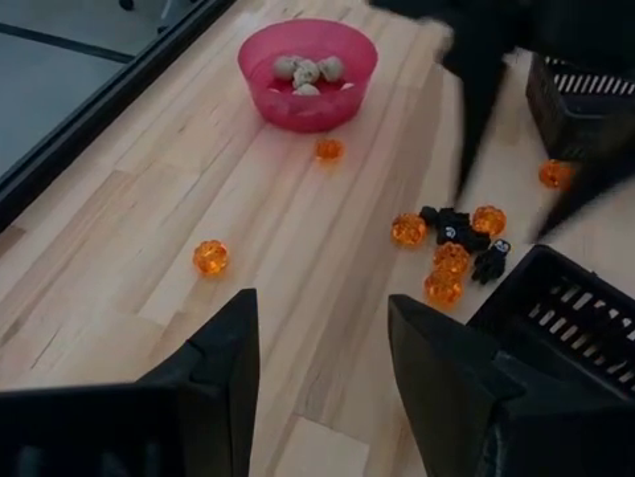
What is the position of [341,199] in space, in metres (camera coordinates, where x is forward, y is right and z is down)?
(0.327, 0.018, -0.030)

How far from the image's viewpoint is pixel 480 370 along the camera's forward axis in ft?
0.23

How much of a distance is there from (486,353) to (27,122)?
6.640ft

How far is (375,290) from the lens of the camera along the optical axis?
0.28 metres

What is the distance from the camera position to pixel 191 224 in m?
0.31

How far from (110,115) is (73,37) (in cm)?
209.1

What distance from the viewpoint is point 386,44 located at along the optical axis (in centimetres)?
45.6

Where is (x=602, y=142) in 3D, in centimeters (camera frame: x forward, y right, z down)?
(19.3, 12.7, -4.3)

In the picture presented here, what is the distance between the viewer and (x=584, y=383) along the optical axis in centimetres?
24.4

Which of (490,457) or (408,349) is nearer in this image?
(490,457)

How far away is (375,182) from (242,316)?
0.872 ft

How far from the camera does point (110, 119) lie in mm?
380

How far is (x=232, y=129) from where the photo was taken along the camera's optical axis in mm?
375

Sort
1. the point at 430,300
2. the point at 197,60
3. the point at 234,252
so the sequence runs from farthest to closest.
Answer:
the point at 197,60
the point at 234,252
the point at 430,300

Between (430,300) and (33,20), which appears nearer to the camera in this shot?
(430,300)

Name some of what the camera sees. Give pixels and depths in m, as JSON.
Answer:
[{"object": "pink bowl", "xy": [279, 104], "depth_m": 0.347}]

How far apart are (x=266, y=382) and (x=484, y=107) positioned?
182mm

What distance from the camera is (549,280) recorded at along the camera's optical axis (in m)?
0.24
